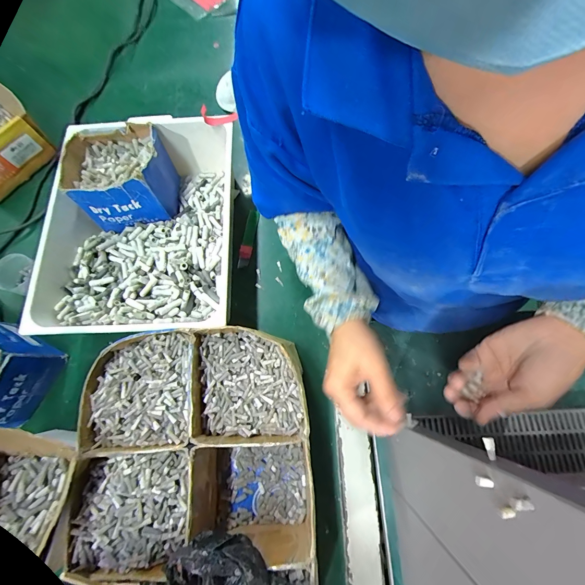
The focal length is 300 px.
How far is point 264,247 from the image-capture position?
0.555 m

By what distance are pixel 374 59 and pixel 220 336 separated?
0.343 metres

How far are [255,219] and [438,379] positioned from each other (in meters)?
0.420

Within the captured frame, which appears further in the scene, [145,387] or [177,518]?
[145,387]

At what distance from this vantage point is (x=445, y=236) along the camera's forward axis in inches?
9.03

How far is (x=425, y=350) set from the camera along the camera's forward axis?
50.2cm

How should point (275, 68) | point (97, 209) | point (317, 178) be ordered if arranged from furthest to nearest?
1. point (97, 209)
2. point (317, 178)
3. point (275, 68)

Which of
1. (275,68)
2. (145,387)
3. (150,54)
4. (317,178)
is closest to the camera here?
(275,68)

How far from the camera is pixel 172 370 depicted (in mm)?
391

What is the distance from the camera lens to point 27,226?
0.564m

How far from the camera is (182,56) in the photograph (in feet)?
2.298

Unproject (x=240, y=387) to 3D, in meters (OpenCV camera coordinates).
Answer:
(-0.069, 0.126, 0.404)

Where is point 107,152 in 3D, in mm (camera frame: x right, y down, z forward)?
(-314, -237, 514)

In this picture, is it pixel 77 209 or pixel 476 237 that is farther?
pixel 77 209

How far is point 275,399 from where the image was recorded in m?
0.390

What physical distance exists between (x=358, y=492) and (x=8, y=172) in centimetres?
80.5

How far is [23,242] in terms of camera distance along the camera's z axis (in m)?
0.573

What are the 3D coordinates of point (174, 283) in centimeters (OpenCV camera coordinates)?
(-18.0, -1.3, 46.1)

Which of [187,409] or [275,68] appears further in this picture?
[187,409]

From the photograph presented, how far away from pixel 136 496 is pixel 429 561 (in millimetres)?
323

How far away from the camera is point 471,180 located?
18.3 centimetres

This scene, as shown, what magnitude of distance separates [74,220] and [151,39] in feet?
1.666

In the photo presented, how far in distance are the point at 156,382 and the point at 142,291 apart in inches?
5.79
